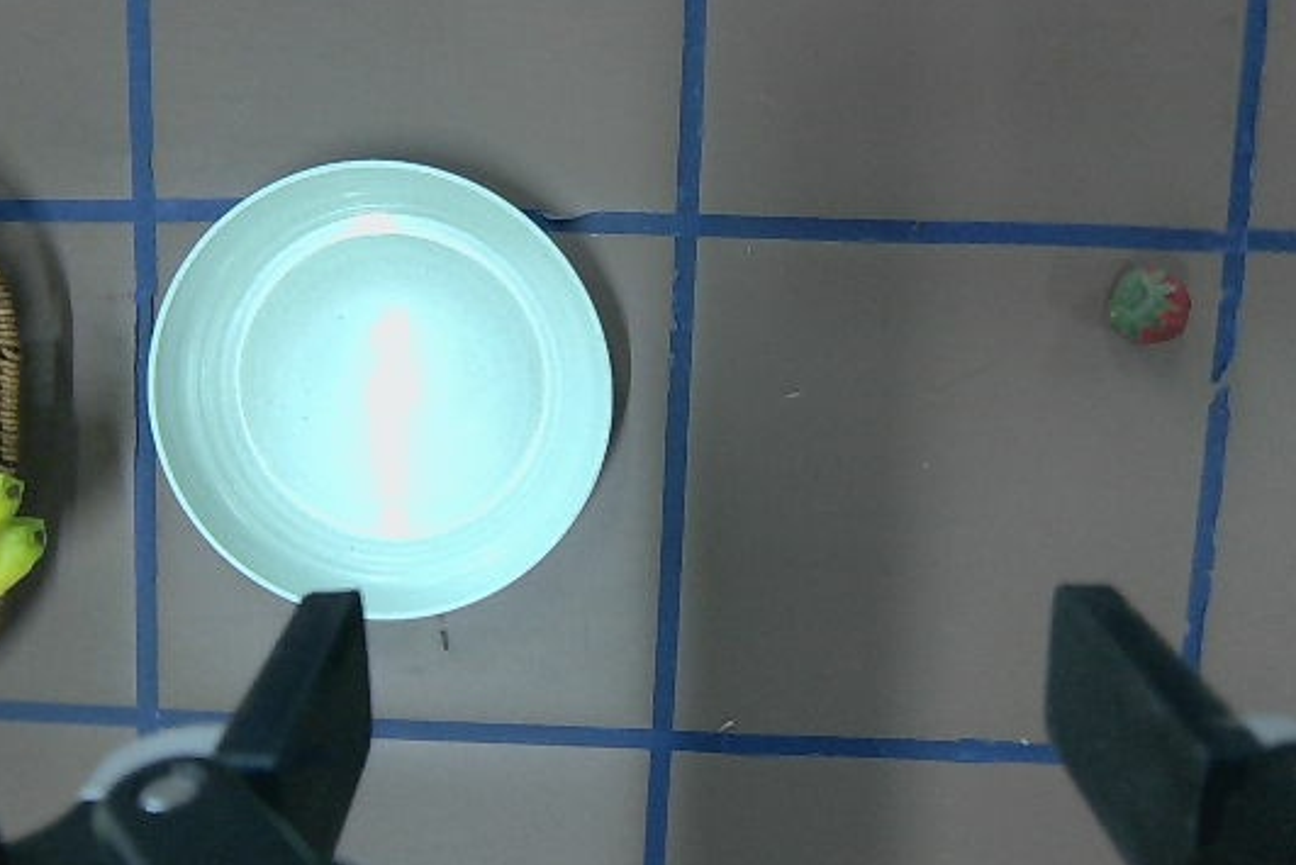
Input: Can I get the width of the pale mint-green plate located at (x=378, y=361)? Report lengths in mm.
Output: About 196 millimetres across.
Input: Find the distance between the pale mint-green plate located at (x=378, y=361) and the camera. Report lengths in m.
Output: Depth: 0.500 metres.
